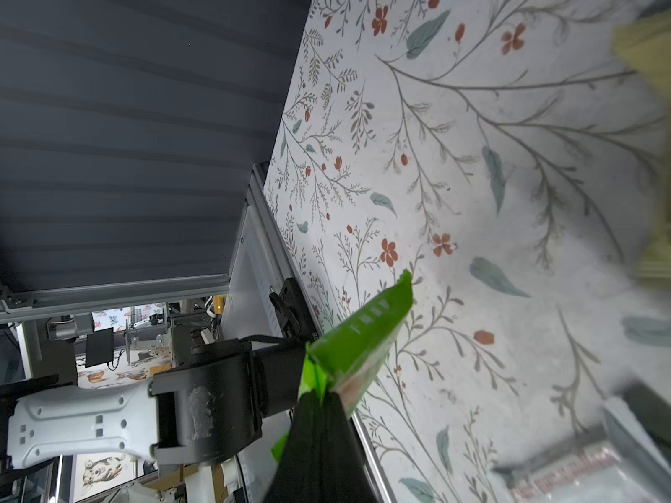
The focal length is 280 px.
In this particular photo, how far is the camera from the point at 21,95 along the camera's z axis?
27.7cm

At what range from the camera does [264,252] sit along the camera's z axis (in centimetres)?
42.1

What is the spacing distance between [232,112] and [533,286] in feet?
1.275

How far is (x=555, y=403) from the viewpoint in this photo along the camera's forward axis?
133 mm

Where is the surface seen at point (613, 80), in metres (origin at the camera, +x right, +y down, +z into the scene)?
(0.106, -0.061, 0.111)

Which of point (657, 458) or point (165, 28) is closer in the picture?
point (657, 458)

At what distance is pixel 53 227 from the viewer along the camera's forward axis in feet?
1.252

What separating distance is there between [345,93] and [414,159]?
10.0 centimetres

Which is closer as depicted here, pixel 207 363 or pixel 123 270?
pixel 207 363

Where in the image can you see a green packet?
[359,340]

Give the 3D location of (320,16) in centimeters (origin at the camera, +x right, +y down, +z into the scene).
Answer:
(-1.5, -21.1, 26.7)

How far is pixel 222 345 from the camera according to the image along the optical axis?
0.259 m

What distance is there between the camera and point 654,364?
0.108m

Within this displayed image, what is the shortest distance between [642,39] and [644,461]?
0.143 meters

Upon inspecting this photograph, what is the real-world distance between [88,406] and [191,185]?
0.291m

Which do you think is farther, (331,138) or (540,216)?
(331,138)

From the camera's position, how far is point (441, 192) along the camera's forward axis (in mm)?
173

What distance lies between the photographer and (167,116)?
1.145 feet
